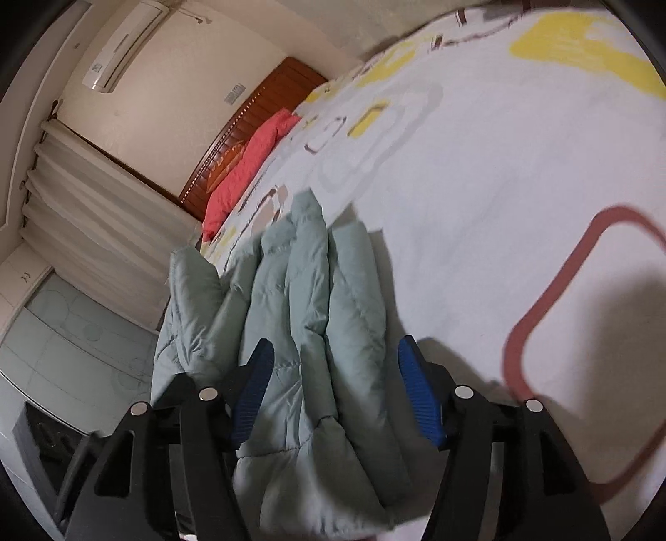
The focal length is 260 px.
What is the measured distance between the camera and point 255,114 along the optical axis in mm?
1430

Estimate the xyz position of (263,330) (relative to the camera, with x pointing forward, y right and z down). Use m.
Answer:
(0.172, -0.052, 0.036)

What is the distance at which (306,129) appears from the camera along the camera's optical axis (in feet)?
2.403

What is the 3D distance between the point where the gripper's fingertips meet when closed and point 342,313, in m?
0.020

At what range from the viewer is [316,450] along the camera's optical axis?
0.094m

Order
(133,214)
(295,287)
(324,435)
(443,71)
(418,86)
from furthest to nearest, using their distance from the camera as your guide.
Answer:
(133,214) → (418,86) → (443,71) → (295,287) → (324,435)

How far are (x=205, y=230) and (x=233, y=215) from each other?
1.496ft

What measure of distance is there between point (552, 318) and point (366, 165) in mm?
242

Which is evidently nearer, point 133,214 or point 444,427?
point 444,427

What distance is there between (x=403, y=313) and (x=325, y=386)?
0.057 metres

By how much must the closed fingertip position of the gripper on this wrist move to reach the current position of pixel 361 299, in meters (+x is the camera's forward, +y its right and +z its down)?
(0.009, 0.012, -0.026)

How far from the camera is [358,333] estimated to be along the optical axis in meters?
0.125

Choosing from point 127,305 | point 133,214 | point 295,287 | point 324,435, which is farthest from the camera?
point 127,305

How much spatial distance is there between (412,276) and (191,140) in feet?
6.514

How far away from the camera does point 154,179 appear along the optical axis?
1490 mm

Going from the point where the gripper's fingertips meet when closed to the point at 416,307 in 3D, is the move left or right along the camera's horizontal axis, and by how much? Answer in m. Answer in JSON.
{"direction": "right", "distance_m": 0.041}

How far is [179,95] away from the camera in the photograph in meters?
1.213

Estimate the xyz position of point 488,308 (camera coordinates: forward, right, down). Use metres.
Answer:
(0.099, 0.068, 0.013)

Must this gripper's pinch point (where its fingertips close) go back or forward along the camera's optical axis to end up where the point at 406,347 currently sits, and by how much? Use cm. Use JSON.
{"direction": "back", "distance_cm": 2.7}

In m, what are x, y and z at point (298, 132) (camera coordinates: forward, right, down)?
(0.863, -0.151, -0.566)

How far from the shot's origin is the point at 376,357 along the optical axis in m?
0.119

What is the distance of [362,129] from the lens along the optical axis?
33.0cm

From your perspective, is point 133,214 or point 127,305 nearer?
point 133,214

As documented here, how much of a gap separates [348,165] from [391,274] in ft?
0.648

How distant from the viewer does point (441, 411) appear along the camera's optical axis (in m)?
0.066

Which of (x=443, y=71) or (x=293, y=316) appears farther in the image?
(x=443, y=71)

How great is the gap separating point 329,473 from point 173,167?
2.094 metres
